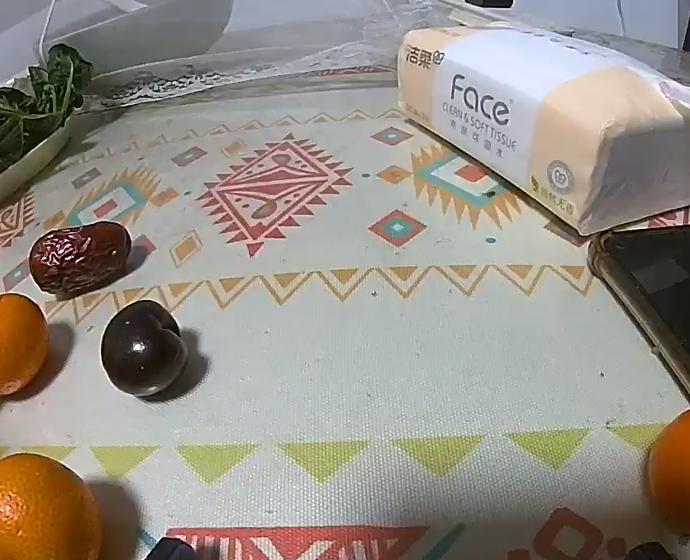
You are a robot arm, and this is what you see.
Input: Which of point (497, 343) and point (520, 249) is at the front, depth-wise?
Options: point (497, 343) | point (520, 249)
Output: point (497, 343)
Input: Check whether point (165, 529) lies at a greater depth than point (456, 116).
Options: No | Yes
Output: No
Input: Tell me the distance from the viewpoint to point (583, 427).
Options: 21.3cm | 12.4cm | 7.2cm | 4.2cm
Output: 12.4cm
